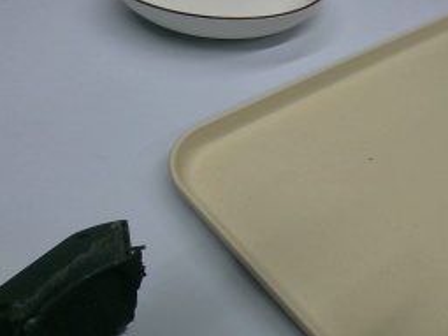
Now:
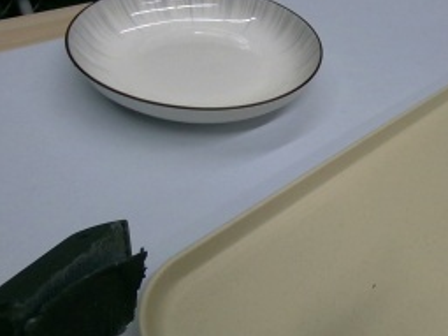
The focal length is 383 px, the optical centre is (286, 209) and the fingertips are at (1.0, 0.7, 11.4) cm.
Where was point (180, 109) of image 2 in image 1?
[197, 18]
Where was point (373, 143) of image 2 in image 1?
[376, 56]
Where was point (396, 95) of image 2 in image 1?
[402, 25]
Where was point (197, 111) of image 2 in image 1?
[213, 20]
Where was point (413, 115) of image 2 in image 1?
[416, 37]
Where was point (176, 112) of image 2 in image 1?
[193, 22]
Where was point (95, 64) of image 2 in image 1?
out of view
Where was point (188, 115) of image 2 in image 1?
[205, 24]
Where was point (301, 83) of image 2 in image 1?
[315, 0]
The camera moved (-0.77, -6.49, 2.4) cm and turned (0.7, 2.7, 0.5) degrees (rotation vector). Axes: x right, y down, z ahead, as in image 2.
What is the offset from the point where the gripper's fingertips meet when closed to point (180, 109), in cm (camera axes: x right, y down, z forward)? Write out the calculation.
Match in image 1: (197, 18)
Lens distortion: small
With the camera's turn undone = (197, 18) rotated by (-0.7, -2.7, -0.5) degrees = (177, 22)
Parallax in y = 22 - 109 = -87 px
Pixels from centre = 22 - 209 = -187 px
Depth = (focal length · move down - pixels from centre · move ahead) / parallax = (383 · (-6.49) - (-187) · 2.4) / (-87) = (-2485.67 - (-448.8)) / (-87) = -2036.87 / (-87) = 23.4 cm
Right of the camera = (x - centre x) · depth / focal length = (180 - 286) · 23.4 / 383 = -6.5 cm
Down from the camera = (y - centre y) · depth / focal length = (109 - 209) · 23.4 / 383 = -6.1 cm
From the fingertips = (right, down, depth) - fingertips = (-6.5, -6.1, 23.4) - (1.0, 0.7, 11.4) = (-7.5, -6.8, 12.0) cm
Would closing now pinch that exact spot? no
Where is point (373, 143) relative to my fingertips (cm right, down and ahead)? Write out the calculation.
Match in image 1: (376, 56)
Lens distortion: small
With the camera's turn undone = (376, 56) rotated by (-0.7, -2.7, -0.5) degrees = (355, 62)
Parallax in y = 62 - 143 = -81 px
Pixels from centre = 62 - 209 = -147 px
Depth = (focal length · move down - pixels from centre · move ahead) / parallax = (383 · (-6.49) - (-147) · 2.4) / (-81) = (-2485.67 - (-352.8)) / (-81) = -2132.87 / (-81) = 26.3 cm
Right of the camera = (x - centre x) · depth / focal length = (373 - 286) · 26.3 / 383 = 6.0 cm
Down from the camera = (y - centre y) · depth / focal length = (143 - 209) · 26.3 / 383 = -4.5 cm
From the fingertips = (right, down, depth) - fingertips = (6.0, -4.5, 26.3) - (1.0, 0.7, 11.4) = (5.0, -5.2, 14.9) cm
Would closing now pinch that exact spot? no
